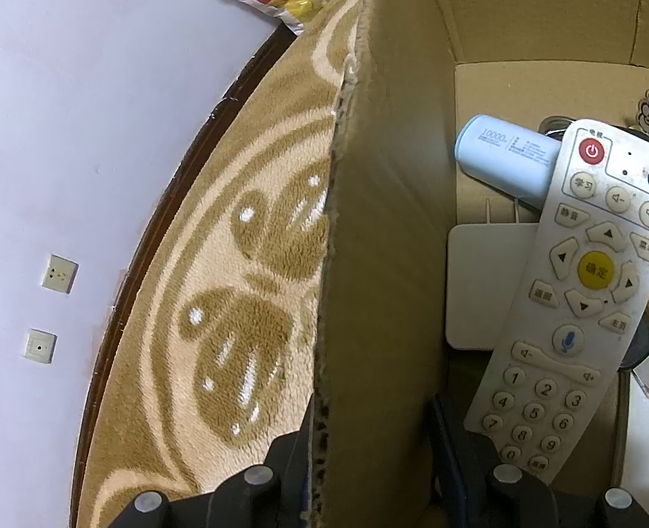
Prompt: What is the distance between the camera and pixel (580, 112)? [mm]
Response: 148

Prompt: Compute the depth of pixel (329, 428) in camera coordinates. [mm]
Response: 61

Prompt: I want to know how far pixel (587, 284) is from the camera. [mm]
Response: 89

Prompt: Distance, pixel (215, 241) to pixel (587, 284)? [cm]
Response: 23.4

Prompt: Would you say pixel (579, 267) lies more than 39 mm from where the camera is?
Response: Yes.

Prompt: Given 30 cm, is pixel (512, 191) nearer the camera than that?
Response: Yes.

